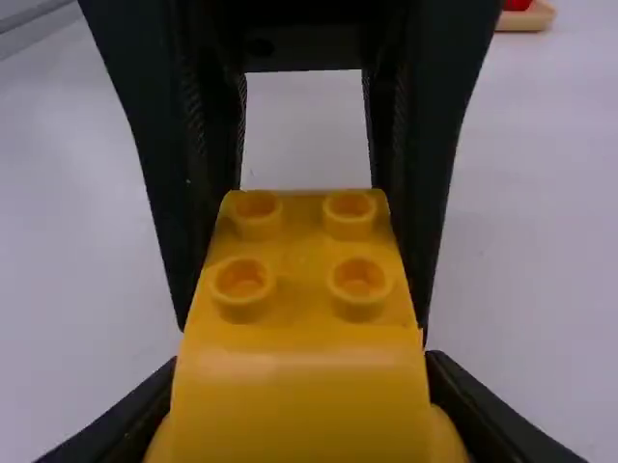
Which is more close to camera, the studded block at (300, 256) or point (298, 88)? studded block at (300, 256)
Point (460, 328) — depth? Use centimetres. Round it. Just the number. 12
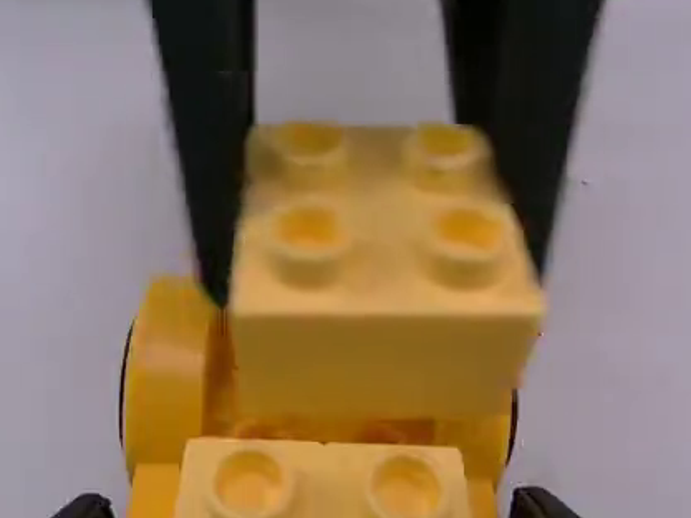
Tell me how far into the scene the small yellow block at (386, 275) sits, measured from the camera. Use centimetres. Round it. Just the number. 7
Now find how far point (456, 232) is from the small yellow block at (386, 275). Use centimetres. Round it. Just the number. 1
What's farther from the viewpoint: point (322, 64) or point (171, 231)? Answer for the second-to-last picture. point (322, 64)
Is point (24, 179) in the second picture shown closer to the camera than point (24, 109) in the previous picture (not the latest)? yes
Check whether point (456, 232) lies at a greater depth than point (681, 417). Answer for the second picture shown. no
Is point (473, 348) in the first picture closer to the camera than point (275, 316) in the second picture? no
